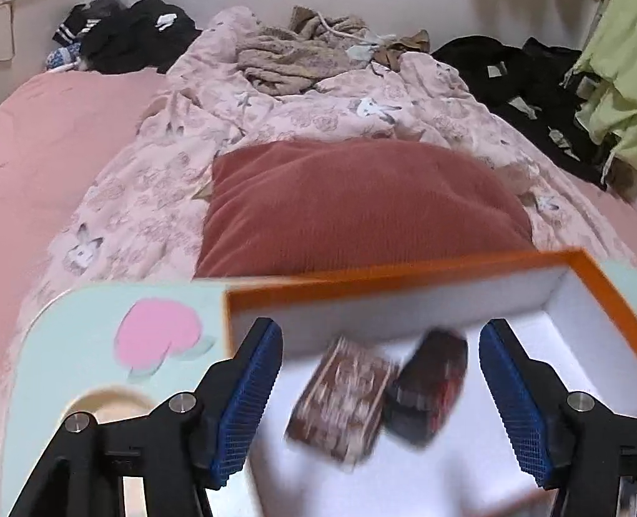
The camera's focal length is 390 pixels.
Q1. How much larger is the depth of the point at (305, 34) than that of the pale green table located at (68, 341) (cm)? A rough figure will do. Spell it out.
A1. seventy-nine centimetres

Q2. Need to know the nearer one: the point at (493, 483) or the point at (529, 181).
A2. the point at (493, 483)

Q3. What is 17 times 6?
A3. 17 times 6 is 102.

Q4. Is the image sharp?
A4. No, the items in the box are blurry

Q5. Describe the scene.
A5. A black two-fingered gripper with blue ribbed pads is held over an open white box with an orange rim, which has a brown patterned item and a dark item inside. The box rests on a pale mint surface with a pink shape on it. Behind it is a bed with a reddish cushion, a crumpled pink patterned cover and piles of clothes.

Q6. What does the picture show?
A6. A gripper reaches towards two small items in an open box, with a messy bed behind.

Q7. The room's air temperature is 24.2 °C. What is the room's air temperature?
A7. 24.2 °C

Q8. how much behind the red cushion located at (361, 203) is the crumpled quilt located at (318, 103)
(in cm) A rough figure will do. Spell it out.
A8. twenty-three centimetres

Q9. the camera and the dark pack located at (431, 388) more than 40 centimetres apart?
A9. no

